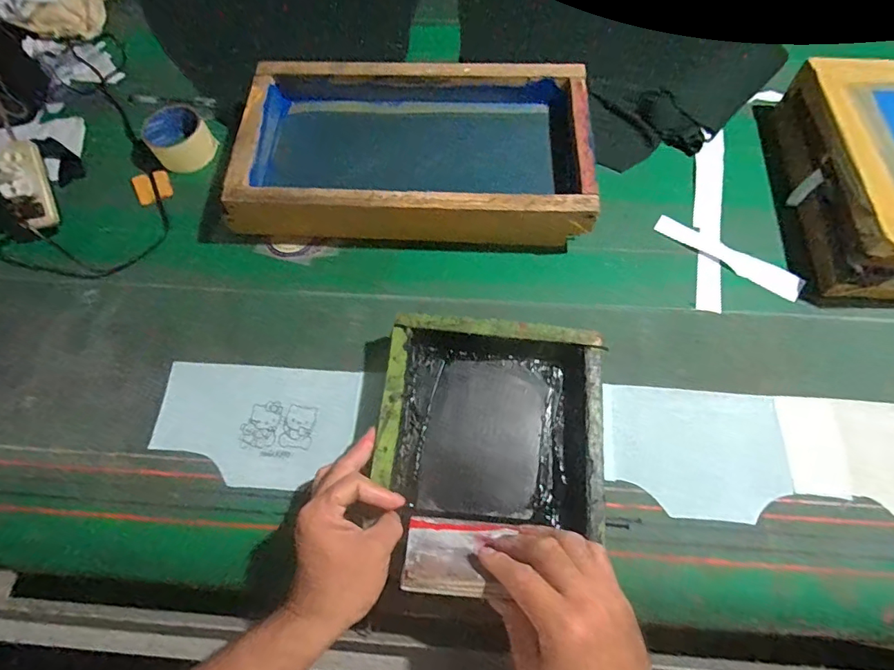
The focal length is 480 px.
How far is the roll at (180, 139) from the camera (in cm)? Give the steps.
Edge pixels: (156, 111), (202, 169)
True size ≈ 10.9 cm
Apparent size = √((202 − 156)² + (169 − 111)²) = 74 px
Distance from the camera = focal length × true size / apparent size = 480 × 10.9 / 74 = 70.7 cm
